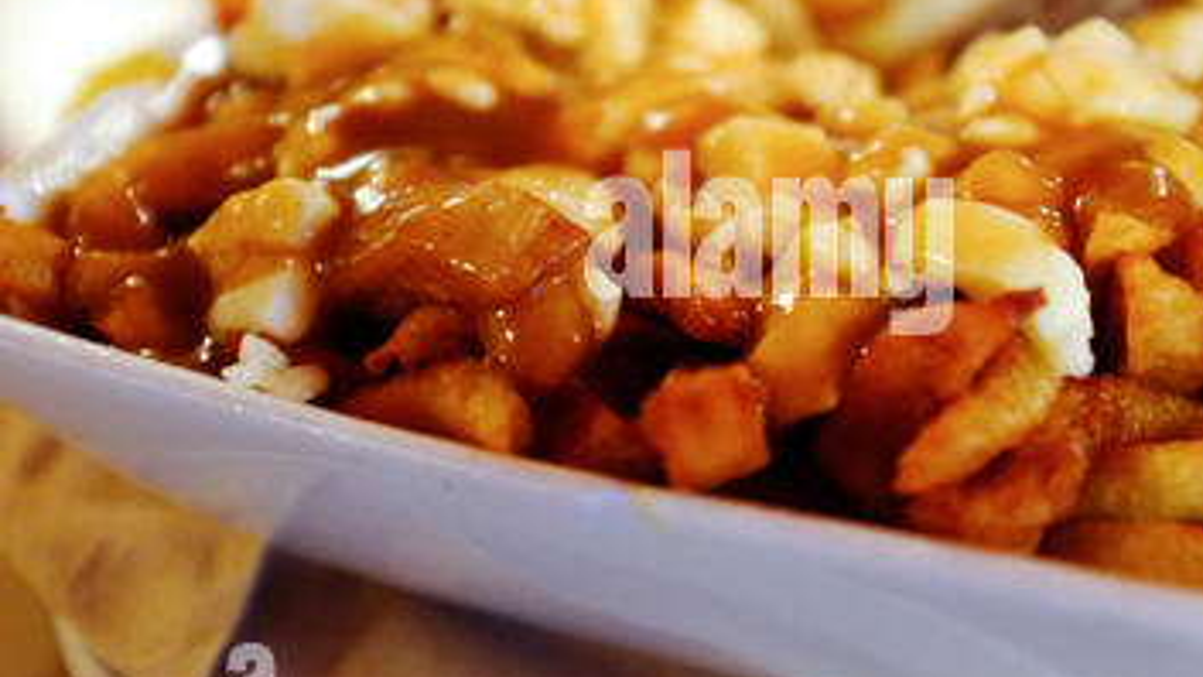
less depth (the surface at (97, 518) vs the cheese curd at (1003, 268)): cheese curd at (1003, 268)
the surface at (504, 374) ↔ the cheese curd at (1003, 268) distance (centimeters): 7.1
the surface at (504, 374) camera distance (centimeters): 31.9
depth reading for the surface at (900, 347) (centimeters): 30.9
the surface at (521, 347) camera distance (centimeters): 32.0
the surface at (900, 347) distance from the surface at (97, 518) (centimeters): 13.9
